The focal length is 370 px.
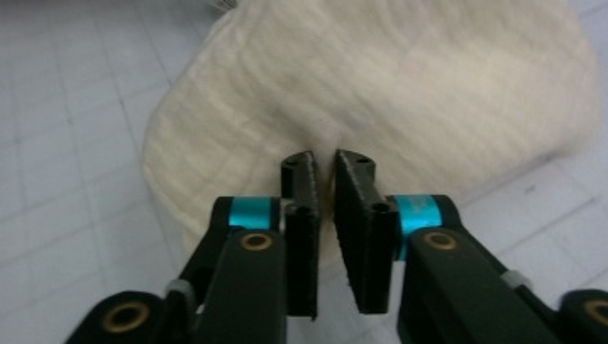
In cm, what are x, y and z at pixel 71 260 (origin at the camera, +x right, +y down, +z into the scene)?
(-8.3, 3.1, 12.7)

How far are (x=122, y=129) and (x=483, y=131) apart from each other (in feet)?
0.468

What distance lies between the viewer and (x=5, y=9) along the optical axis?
0.703 feet

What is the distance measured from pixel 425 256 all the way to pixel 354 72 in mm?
59

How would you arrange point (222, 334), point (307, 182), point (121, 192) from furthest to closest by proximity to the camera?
point (121, 192)
point (307, 182)
point (222, 334)

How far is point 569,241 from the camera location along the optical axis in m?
0.126

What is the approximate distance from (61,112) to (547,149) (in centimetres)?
20.6

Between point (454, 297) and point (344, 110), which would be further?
point (344, 110)

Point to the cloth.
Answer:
(402, 68)

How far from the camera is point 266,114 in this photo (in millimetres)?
104

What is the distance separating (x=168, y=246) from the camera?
0.126 metres

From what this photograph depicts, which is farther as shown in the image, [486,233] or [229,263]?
[486,233]

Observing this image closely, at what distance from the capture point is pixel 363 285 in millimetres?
79

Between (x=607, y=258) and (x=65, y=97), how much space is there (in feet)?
0.746

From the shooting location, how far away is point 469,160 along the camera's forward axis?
11.8 cm

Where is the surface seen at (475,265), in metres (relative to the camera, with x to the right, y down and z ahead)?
(0.028, 0.015, 0.062)

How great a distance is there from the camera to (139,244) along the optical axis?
0.424 feet

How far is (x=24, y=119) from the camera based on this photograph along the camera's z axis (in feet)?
0.541
